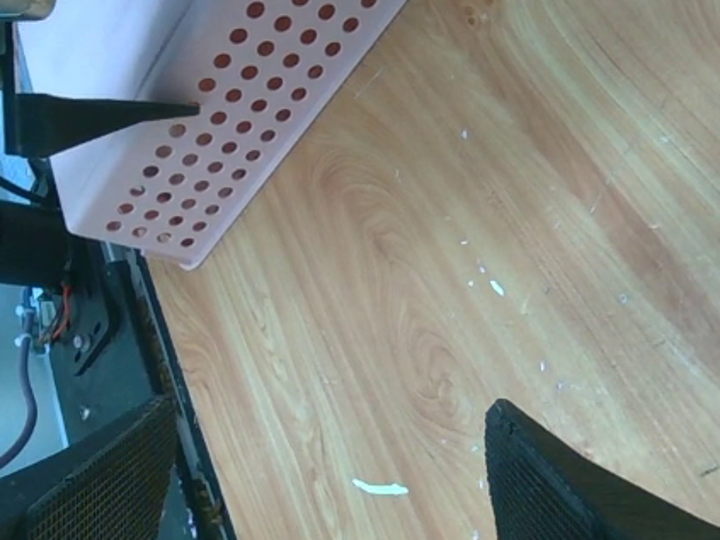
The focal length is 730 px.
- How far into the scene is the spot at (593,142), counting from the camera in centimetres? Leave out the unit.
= 27.7
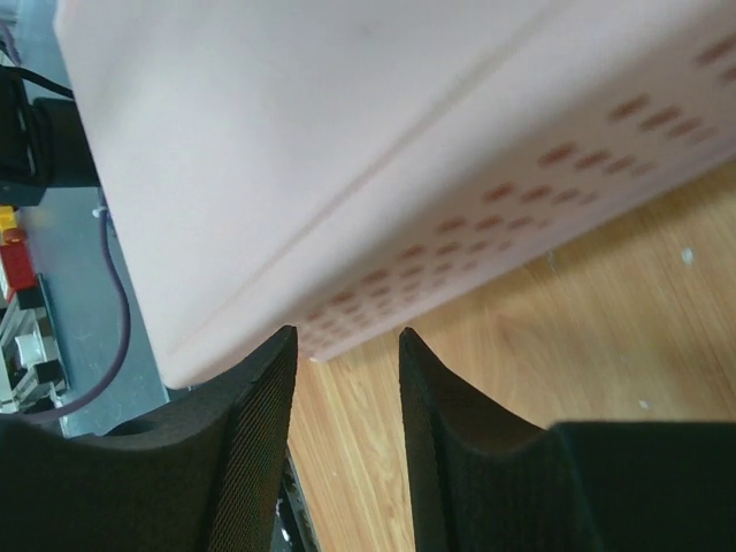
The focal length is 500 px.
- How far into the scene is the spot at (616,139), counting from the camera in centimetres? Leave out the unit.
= 9.8
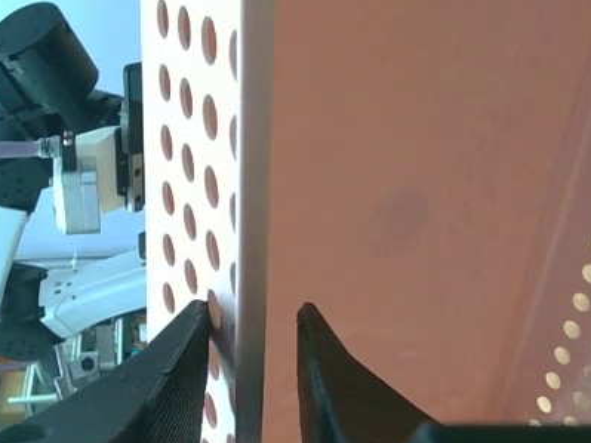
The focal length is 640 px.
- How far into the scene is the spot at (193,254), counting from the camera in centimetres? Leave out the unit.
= 14.7
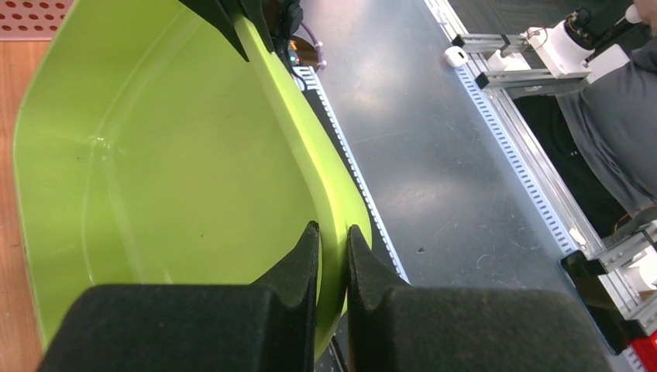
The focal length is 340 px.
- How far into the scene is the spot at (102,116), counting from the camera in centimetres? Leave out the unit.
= 28.7
